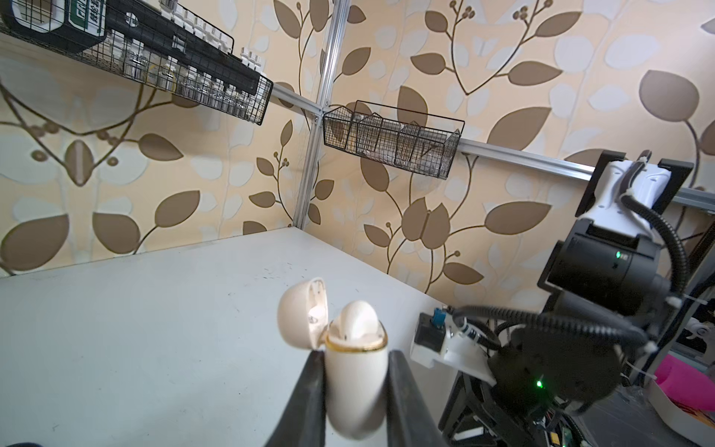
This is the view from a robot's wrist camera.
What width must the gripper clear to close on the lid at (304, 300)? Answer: 1.9 cm
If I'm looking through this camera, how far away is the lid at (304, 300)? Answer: 9.2 cm
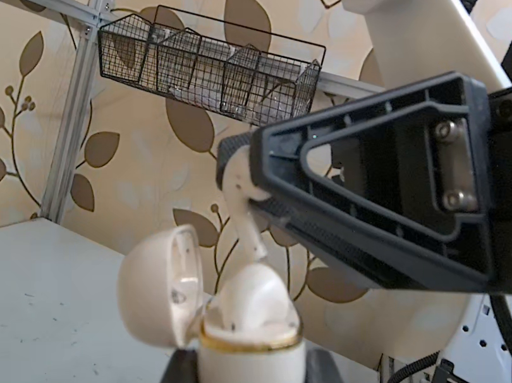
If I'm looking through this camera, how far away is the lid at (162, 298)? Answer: 8.8 cm
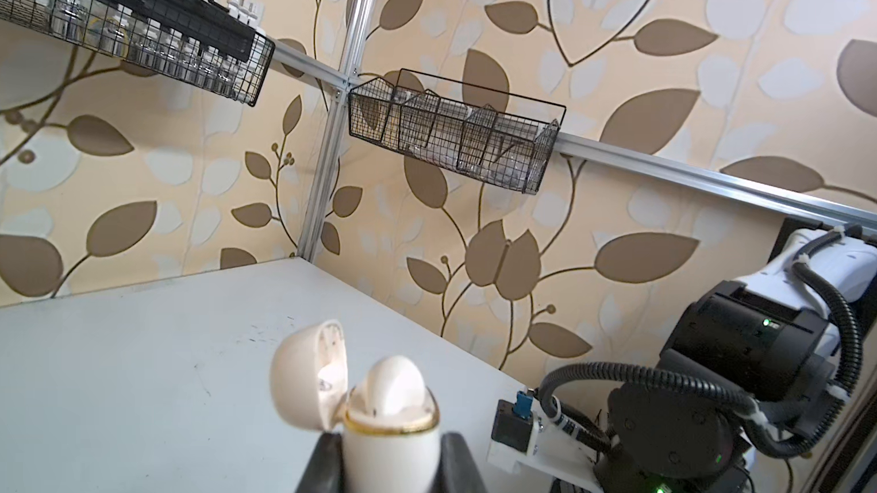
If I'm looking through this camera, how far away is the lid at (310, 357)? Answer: 9.1 cm
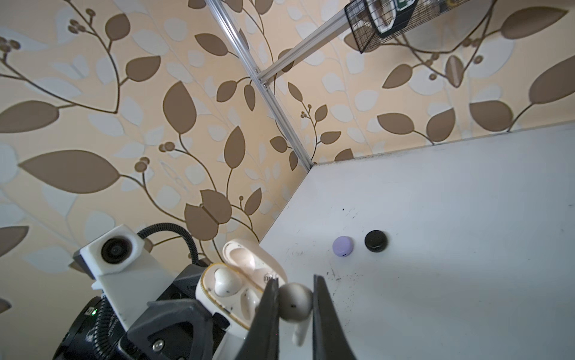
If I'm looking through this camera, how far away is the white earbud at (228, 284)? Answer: 12.7 cm
